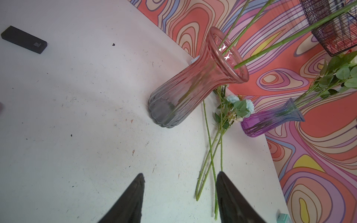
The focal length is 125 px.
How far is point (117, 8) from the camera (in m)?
0.40
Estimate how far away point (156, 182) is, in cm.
26.1
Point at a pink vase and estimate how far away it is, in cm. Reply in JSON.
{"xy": [193, 91], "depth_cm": 23.4}
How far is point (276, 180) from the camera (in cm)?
63.4
